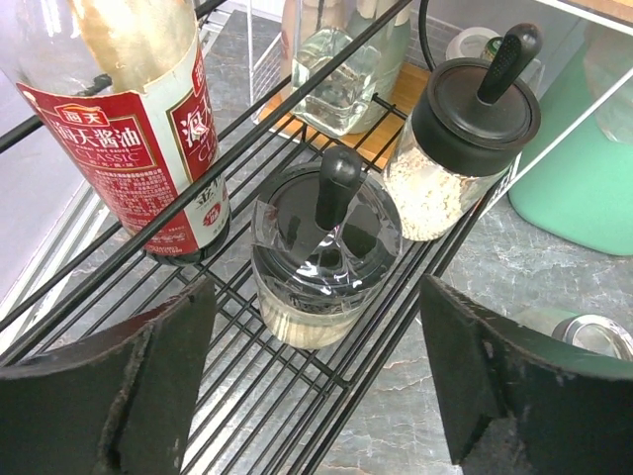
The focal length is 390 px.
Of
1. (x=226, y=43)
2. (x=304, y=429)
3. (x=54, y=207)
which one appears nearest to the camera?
(x=304, y=429)

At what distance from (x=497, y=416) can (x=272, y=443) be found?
11.95 inches

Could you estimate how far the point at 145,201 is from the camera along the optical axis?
0.171 meters

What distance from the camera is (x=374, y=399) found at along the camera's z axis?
1.208ft

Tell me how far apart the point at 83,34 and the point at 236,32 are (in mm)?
509

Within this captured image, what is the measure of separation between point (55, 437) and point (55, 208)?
0.461m

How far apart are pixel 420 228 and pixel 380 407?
0.196m

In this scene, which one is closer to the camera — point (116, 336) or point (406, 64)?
point (116, 336)

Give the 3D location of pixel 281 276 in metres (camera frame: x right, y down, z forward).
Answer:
(-0.016, 0.014, 0.147)

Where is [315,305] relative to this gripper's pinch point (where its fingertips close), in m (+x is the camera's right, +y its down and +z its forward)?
(-0.001, 0.007, 0.005)

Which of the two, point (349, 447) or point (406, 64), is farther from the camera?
point (406, 64)

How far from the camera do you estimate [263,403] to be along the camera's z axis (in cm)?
35.4

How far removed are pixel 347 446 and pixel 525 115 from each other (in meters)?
0.306

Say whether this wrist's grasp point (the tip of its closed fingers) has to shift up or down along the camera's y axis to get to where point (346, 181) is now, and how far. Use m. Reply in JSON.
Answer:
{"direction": "up", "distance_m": 0.038}

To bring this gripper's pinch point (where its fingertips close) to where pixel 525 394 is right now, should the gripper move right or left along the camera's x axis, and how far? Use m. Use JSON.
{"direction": "right", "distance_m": 0.041}

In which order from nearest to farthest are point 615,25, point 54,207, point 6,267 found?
point 615,25 → point 6,267 → point 54,207

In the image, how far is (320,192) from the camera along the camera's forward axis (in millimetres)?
133

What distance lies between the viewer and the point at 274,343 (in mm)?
375

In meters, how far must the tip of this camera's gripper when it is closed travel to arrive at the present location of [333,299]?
0.008

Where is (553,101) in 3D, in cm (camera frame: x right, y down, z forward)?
(24.1, -14.3, 40.0)

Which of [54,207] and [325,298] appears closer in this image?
[325,298]

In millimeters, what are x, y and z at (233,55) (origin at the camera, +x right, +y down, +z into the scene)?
(-122, -251, 530)

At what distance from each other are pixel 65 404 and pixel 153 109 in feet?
0.319

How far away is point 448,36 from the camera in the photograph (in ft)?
1.627

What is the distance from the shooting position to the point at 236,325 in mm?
376

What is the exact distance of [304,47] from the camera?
287mm

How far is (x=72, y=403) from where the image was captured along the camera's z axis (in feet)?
0.211
